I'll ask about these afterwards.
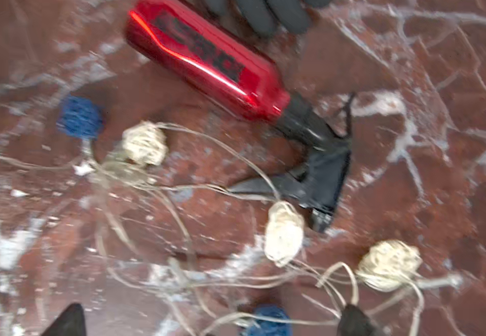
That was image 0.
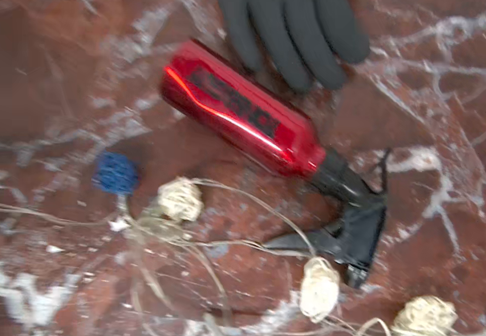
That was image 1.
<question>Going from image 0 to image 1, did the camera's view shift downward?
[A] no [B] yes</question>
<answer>A</answer>
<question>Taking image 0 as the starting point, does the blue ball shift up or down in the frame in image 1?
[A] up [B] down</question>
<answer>B</answer>
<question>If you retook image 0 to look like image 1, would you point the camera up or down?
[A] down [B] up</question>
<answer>B</answer>
